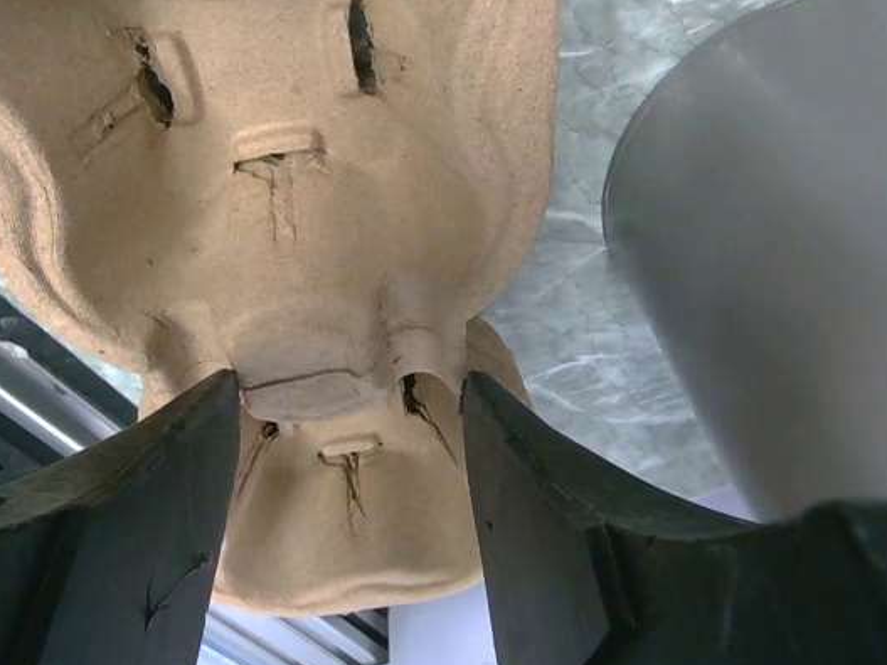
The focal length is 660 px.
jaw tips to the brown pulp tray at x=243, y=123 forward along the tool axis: 4.8 cm
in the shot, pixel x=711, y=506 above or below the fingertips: Below
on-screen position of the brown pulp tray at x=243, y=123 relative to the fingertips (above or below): Above
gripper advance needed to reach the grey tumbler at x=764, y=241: 1.4 cm
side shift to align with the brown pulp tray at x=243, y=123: Left: 2.5 cm
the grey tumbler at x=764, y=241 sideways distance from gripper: Right: 8.4 cm
